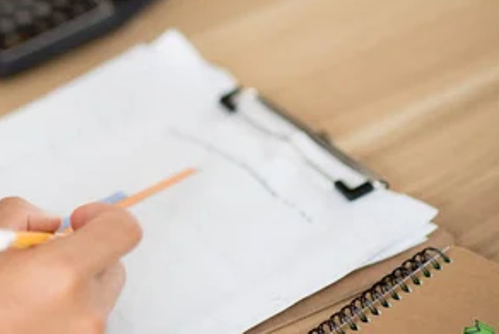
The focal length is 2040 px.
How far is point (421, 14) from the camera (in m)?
1.175
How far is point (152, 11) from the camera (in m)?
1.203
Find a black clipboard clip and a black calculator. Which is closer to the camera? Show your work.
Black clipboard clip: at (308, 146), depth ≈ 106.3 cm
Black calculator: at (52, 0), depth ≈ 119.3 cm
Compare the depths: 106.3 < 119.3
Answer: black clipboard clip
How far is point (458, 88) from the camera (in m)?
1.110
